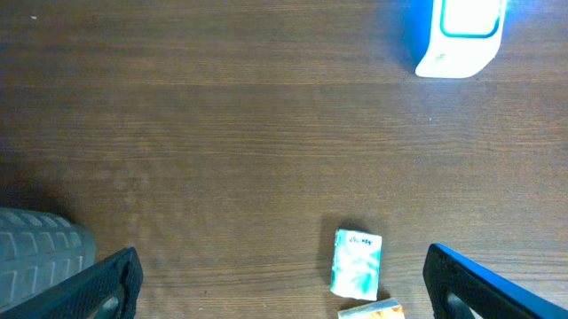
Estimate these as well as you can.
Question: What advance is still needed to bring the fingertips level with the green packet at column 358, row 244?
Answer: 19.6 cm

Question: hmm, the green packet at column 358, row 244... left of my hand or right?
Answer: right

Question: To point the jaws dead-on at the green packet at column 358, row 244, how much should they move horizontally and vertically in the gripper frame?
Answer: right: 8.8 cm and down: 17.1 cm

